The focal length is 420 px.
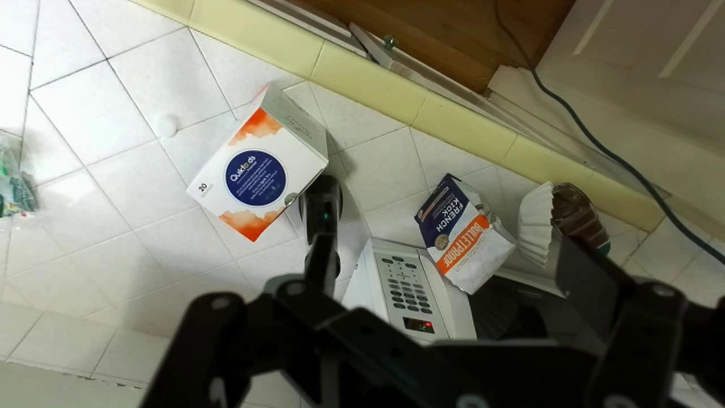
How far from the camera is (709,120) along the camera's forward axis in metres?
0.651

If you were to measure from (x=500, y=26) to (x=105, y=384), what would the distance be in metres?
1.560

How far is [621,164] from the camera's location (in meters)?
0.743

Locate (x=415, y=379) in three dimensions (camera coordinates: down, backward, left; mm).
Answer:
(31, -74, -9)

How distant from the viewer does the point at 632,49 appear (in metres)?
0.878

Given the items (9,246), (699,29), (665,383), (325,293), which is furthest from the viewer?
(699,29)

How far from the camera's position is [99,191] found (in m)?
0.552

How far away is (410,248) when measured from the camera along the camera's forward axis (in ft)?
2.100

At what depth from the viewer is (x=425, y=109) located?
0.562 m

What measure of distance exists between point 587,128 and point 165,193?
2.882 ft

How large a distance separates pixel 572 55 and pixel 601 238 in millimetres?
690

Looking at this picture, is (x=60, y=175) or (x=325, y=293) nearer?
(x=325, y=293)

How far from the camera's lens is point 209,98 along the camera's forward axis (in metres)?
0.513

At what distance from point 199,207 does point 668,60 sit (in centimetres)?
86.1

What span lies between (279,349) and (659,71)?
93.4 cm

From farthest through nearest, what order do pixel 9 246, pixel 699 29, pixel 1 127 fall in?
pixel 699 29 → pixel 9 246 → pixel 1 127

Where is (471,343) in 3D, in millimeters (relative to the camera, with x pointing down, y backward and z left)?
(32, -97, -25)

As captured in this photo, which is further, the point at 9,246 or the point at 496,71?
the point at 496,71

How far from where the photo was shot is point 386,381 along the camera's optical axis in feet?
0.256

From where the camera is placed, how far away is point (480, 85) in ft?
5.154

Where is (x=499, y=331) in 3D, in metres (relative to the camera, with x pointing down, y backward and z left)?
(0.197, -0.648, -0.209)

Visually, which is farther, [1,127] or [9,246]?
[9,246]

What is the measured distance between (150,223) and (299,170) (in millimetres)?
278
